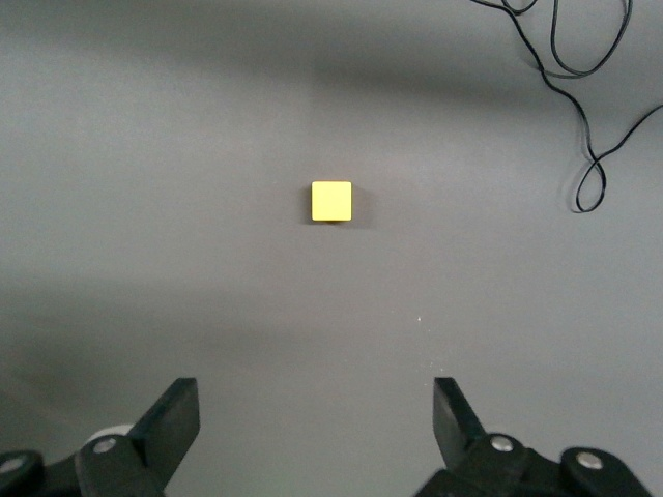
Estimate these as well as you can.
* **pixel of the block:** (332, 200)
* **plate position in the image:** Not found
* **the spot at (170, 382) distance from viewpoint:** 60.9 cm
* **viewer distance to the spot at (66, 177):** 56.7 cm
